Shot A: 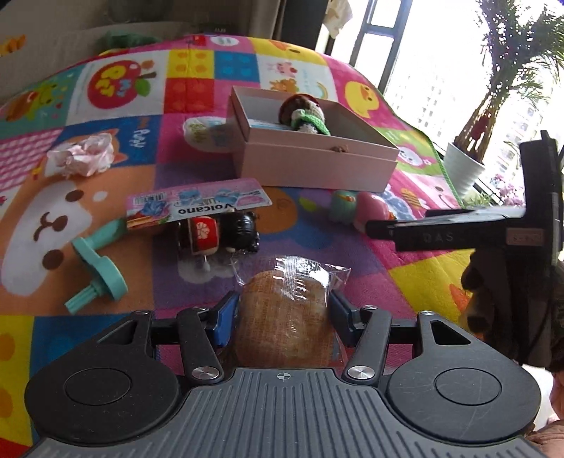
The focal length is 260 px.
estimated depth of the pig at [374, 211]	24.8 centimetres
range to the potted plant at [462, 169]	132.5 centimetres
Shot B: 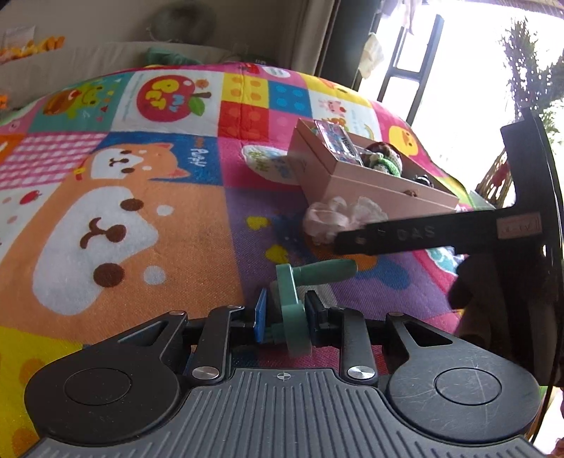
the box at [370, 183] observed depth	26.2 centimetres
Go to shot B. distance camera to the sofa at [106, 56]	77.7 centimetres
